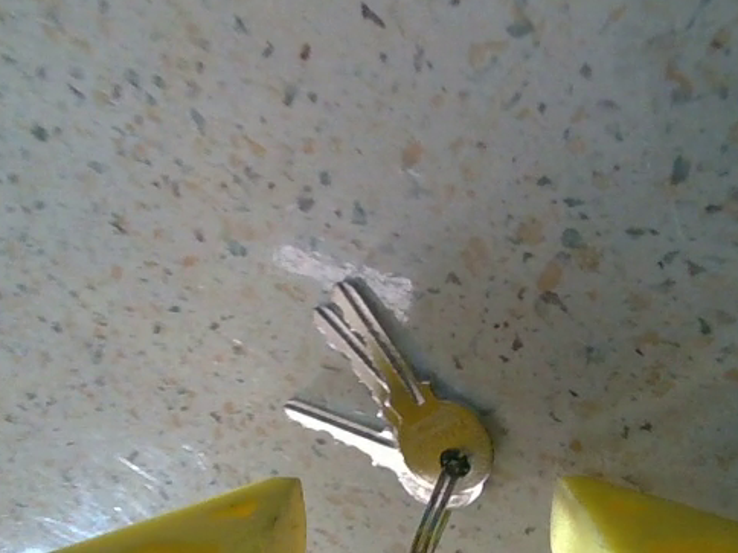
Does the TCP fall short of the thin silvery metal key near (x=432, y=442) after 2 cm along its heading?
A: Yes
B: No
B
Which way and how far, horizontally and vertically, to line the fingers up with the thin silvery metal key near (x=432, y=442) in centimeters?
Right: 0.1 cm, then up: 0.4 cm.
